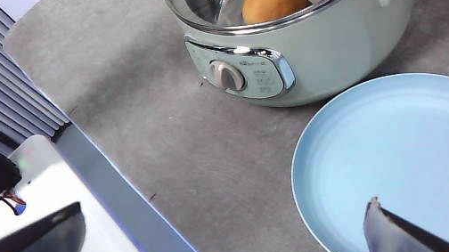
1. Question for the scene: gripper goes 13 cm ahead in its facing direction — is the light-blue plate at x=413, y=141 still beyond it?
yes
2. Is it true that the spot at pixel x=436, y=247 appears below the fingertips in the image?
yes
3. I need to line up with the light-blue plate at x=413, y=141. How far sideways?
right: 17.6 cm
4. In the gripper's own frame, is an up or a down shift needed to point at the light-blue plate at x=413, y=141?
down
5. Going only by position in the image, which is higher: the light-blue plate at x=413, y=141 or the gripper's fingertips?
the light-blue plate at x=413, y=141
